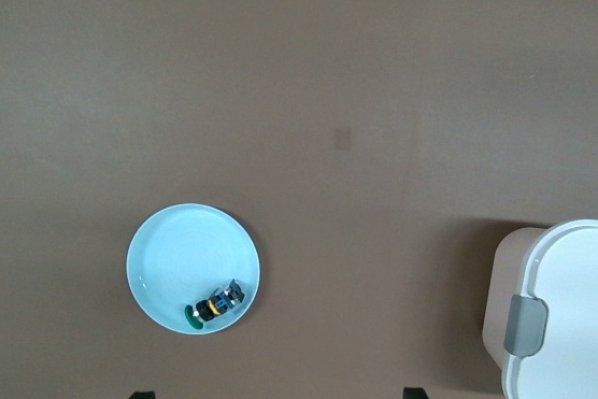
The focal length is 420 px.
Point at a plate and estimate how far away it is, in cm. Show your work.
Pixel: (189, 248)
Edges: (127, 269), (259, 269)
Span in pixels = 259 - 127 = 132 px
Actual span ≈ 18.3 cm
Distance = focal length × actual span / span in pixels = 420 × 18.3 / 132 = 58.2 cm
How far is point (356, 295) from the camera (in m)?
0.594
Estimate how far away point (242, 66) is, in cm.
55.0
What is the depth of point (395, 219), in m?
0.578
